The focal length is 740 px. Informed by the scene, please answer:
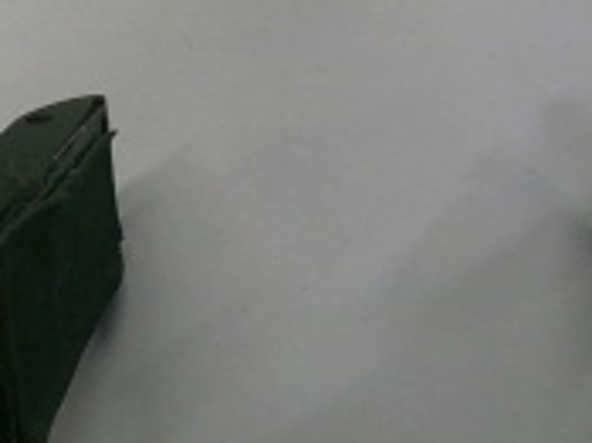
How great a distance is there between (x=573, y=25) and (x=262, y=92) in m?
0.054

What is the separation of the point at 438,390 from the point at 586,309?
0.96 inches

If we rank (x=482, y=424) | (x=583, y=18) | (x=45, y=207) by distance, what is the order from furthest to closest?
(x=583, y=18) → (x=482, y=424) → (x=45, y=207)

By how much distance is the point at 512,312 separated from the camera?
103 mm

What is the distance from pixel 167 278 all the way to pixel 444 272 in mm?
39

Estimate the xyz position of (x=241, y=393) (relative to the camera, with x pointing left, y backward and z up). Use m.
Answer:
(0.007, -0.100, -0.023)

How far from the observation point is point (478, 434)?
0.097m

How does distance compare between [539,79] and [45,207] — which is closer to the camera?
[45,207]

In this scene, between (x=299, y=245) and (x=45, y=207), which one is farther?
(x=299, y=245)

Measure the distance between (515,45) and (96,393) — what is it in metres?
0.084

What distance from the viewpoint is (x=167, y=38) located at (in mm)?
121

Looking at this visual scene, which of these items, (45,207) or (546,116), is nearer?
(45,207)

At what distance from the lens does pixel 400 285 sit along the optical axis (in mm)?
105

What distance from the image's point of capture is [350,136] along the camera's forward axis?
11.4 cm

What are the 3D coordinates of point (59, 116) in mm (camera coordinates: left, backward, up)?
(28, -87, 13)

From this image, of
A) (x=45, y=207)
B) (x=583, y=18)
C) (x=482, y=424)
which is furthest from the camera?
(x=583, y=18)

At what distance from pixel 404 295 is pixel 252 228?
0.94 inches

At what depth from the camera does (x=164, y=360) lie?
0.334 ft

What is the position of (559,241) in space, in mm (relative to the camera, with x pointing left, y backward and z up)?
(-38, -107, -3)

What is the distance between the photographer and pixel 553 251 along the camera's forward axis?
106 millimetres

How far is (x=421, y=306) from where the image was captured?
0.340 ft

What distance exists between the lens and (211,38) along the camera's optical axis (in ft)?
0.397
